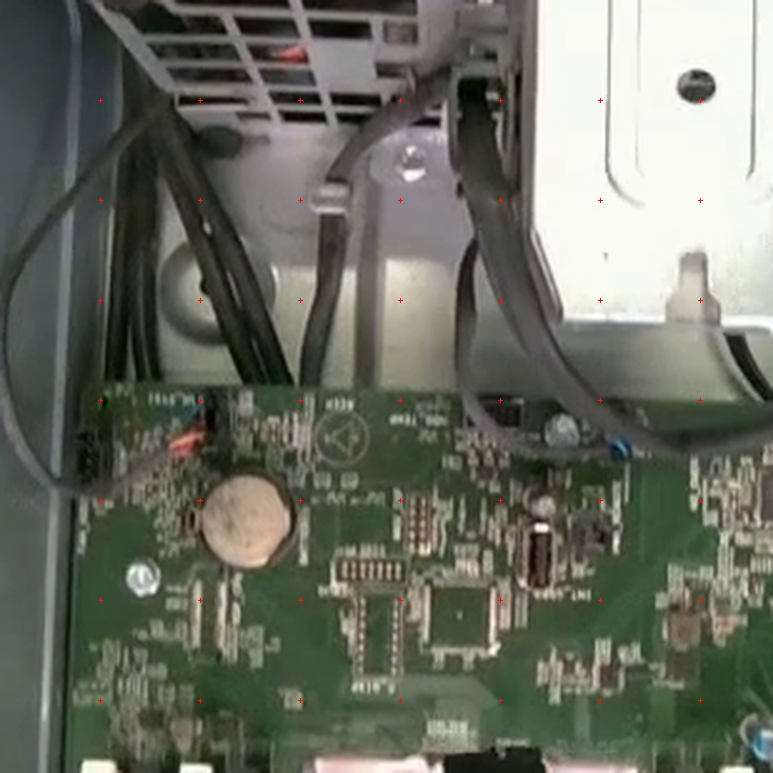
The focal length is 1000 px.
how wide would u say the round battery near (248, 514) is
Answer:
21mm
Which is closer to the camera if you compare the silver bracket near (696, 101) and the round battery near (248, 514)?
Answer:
the silver bracket
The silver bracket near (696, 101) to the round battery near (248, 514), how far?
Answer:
129mm
